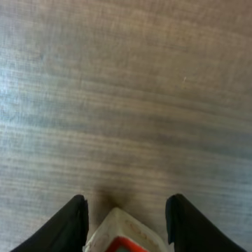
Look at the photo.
The red-lettered cube at [124, 241] — depth? (in mm) Roughly is fine. Tell me briefly. Answer: About 91mm from the camera.
Q: in the end effector's frame, how should the end effector translate to align with the red-lettered cube at [124, 241]? (in mm) Roughly is fine. Tell me briefly. Answer: Just 1mm left and 9mm down.
